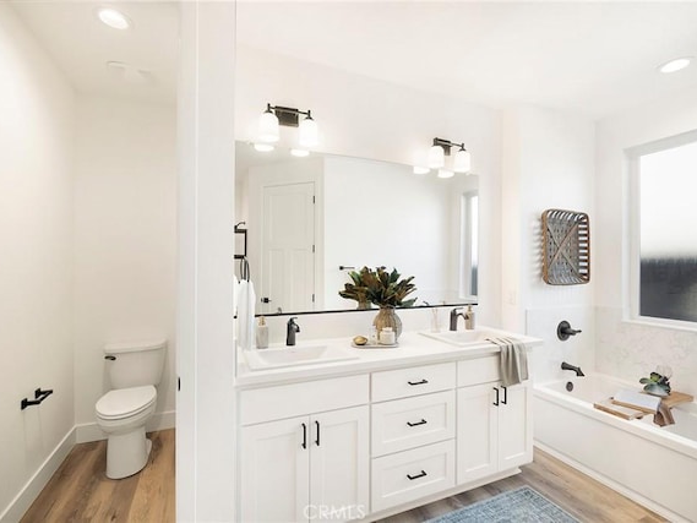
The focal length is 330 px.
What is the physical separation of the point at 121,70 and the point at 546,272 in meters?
3.40

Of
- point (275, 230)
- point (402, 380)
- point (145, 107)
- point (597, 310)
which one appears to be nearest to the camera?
point (402, 380)

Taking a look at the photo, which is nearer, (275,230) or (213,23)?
(213,23)

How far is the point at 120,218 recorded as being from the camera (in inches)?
99.1

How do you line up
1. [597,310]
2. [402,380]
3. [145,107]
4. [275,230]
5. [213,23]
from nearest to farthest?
[213,23]
[402,380]
[275,230]
[145,107]
[597,310]

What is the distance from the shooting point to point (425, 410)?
70.3 inches

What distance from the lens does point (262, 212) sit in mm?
2025

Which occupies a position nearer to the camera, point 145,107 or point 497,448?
point 497,448

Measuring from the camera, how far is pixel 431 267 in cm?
248

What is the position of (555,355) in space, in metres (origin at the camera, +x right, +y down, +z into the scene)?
(1.74, 0.79, 2.81)

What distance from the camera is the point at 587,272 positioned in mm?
2937

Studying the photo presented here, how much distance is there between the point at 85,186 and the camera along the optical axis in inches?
95.9

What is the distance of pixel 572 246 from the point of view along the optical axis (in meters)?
2.89

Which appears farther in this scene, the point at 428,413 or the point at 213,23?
the point at 428,413

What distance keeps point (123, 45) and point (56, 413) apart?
2.31 meters

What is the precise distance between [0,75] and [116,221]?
3.63ft

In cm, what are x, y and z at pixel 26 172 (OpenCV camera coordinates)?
(-175, -49, 180)

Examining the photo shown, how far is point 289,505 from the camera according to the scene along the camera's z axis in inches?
58.9

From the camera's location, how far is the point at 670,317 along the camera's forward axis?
263 cm

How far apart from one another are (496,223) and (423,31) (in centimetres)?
157

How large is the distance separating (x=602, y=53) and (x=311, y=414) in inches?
105

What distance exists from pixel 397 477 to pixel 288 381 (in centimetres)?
81

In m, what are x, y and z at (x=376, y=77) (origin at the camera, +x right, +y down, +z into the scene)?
(0.19, -1.27, 2.30)
